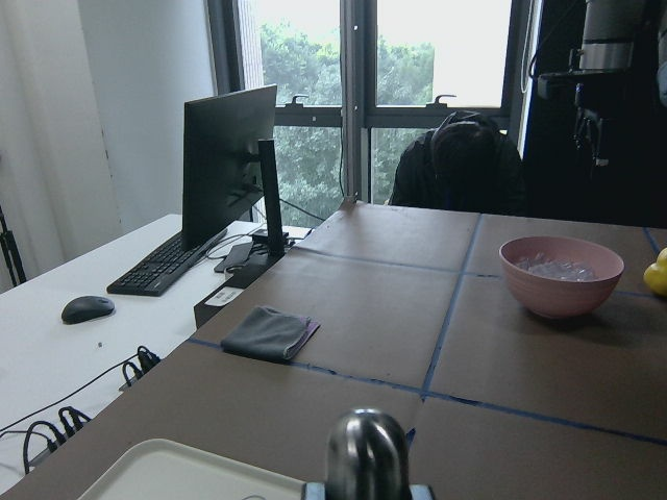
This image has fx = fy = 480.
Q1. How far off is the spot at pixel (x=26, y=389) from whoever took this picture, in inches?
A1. The camera is 33.8 in from the spot at pixel (x=26, y=389).

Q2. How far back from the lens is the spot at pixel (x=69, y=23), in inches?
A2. I'd estimate 75.8 in.

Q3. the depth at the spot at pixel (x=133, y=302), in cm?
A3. Roughly 115.2 cm from the viewpoint.

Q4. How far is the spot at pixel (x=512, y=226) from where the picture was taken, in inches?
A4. 49.2 in or so.

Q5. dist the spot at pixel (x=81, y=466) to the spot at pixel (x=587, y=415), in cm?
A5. Just about 61.7 cm.

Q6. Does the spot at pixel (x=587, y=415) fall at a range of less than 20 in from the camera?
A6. no

